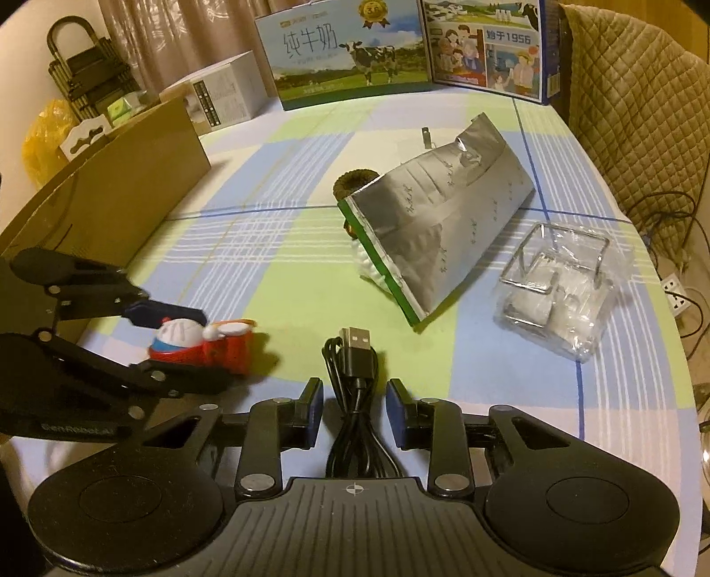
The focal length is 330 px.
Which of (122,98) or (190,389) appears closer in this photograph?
(190,389)

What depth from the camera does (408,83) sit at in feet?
1.566

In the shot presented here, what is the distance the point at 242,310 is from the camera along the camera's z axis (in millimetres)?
240

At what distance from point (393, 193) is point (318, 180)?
0.620 feet

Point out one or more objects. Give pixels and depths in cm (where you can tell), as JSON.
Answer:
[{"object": "coiled black USB cable", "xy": [353, 369]}, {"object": "silver foil bag", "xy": [439, 235], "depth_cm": 18.6}, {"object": "cardboard box", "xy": [111, 187], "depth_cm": 28.1}]

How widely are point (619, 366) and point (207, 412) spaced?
20.9 centimetres

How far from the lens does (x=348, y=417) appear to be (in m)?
0.134

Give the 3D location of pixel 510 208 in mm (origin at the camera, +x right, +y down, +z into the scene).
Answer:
(114, -73, 217)

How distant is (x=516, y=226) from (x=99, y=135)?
1.794 m

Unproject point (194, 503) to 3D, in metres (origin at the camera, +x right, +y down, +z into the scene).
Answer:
(-0.029, 0.035, 0.047)

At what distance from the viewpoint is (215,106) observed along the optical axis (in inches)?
21.03

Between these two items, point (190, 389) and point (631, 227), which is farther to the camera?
point (631, 227)

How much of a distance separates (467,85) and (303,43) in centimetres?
29.5

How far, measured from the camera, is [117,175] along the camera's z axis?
0.285 metres

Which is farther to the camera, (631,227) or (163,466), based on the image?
(631,227)

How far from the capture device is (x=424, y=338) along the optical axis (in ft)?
0.635

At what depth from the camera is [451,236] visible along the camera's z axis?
18.8 centimetres

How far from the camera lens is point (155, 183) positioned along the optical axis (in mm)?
347
